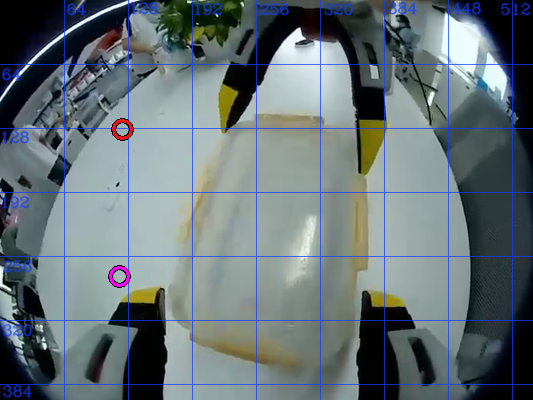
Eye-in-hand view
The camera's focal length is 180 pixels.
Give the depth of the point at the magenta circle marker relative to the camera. Somewhere near 18.1 cm.
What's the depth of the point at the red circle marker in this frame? I'd estimate 43.5 cm.
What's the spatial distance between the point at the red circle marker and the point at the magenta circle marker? 51.2 cm
